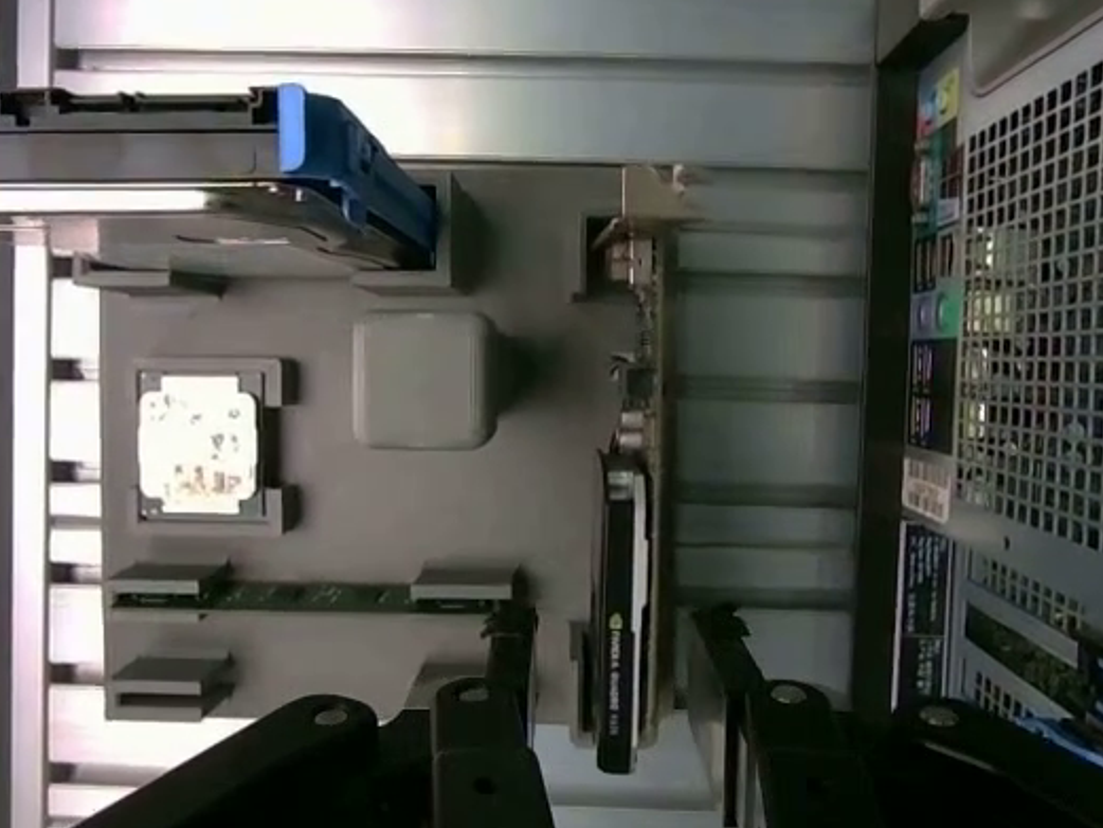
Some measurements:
true width of the square silver processor chip seen at x=195, y=422: 44 mm
the square silver processor chip seen at x=195, y=422 depth estimate: 299 mm
